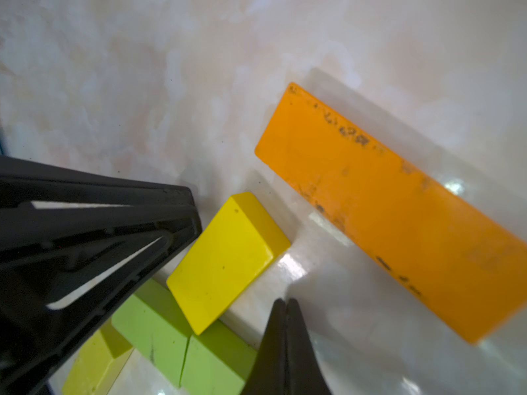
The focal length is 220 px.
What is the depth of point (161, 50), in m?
0.123
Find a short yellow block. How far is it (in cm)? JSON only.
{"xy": [226, 260], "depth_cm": 9.2}
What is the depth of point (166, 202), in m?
0.100
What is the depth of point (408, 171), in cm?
6.4
